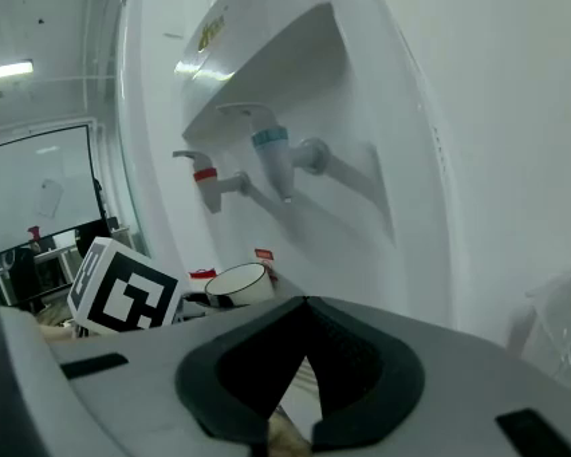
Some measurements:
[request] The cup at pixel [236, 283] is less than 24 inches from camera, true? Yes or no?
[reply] Yes.
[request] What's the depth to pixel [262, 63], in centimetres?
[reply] About 12.1 centimetres.
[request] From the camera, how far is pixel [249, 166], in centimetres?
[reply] About 21.2 centimetres.
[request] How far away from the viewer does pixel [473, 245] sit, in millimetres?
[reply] About 260 millimetres.
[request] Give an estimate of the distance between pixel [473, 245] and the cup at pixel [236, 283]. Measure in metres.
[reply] About 0.378 metres.
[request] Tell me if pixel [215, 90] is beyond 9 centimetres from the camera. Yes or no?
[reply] Yes.
